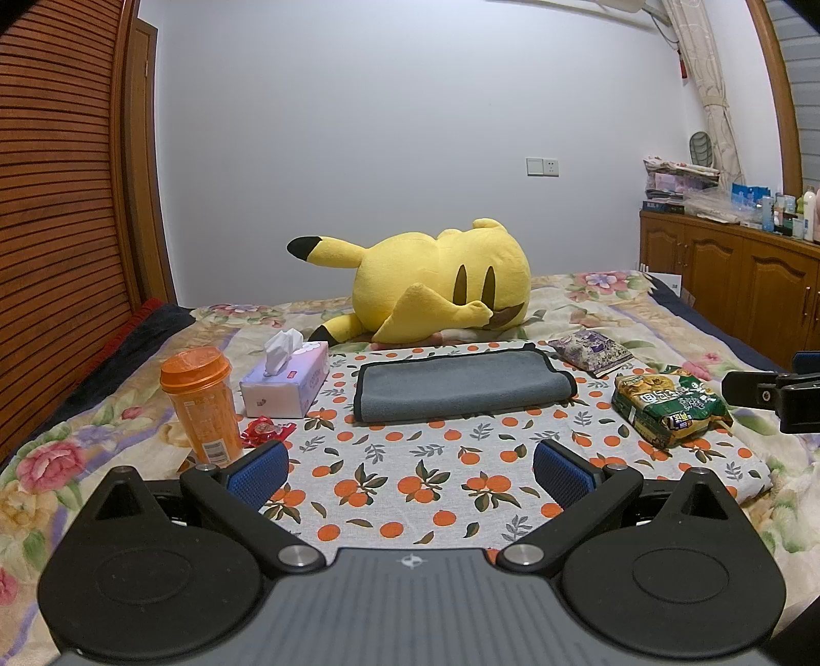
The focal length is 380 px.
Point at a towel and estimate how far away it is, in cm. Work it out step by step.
Position in the image: (462, 387)
Opposite edges: (353, 398), (568, 372)
Apparent size = sqrt((568 - 353)^2 + (398 - 372)^2) = 217 px
True size: about 30.1 cm
Depth = focal length * true size / apparent size = 380 * 30.1 / 217 = 52.7 cm
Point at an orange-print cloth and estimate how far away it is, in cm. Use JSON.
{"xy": [410, 482], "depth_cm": 37.7}
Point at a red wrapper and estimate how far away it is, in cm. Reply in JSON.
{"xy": [267, 428], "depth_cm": 45.8}
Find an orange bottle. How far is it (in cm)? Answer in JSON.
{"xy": [203, 405], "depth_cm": 34.8}
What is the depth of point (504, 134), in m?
1.601
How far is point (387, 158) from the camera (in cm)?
163.1
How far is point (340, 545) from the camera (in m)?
0.299
